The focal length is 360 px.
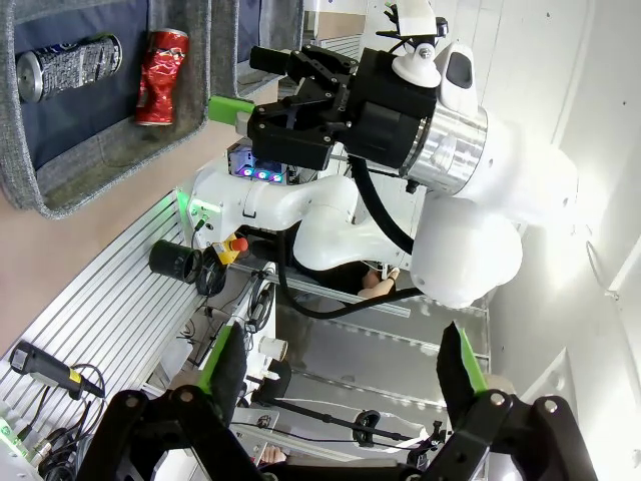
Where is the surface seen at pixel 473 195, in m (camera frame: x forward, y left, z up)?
(0.294, -0.128, 0.043)

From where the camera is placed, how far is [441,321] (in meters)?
3.403

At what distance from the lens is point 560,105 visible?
2.538 meters

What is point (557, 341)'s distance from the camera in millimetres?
2115

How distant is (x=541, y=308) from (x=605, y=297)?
853 mm

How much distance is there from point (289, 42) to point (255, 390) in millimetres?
1245

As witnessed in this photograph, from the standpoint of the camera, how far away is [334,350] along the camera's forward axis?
317.8 cm

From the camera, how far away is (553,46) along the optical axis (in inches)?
90.05

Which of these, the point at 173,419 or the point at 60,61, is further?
the point at 60,61

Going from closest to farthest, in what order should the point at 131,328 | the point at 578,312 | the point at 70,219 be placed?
the point at 70,219, the point at 131,328, the point at 578,312

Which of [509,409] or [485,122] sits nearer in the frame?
[509,409]

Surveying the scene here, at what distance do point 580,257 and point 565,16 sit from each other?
199.7cm

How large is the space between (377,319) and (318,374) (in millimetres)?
794

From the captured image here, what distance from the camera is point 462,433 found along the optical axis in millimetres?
82

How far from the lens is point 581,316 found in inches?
74.45

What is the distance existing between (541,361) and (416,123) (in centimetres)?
268.4

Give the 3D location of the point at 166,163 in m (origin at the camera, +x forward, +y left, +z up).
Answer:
(0.530, 0.250, 0.130)

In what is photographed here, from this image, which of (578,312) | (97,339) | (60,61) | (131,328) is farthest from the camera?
(578,312)

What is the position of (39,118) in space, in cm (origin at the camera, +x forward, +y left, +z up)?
(27.2, 29.1, 12.9)

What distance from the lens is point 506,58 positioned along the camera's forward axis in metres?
2.524

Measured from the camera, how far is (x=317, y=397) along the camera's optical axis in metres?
2.858

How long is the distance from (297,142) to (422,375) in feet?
10.291

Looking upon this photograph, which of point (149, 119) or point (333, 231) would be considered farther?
point (333, 231)
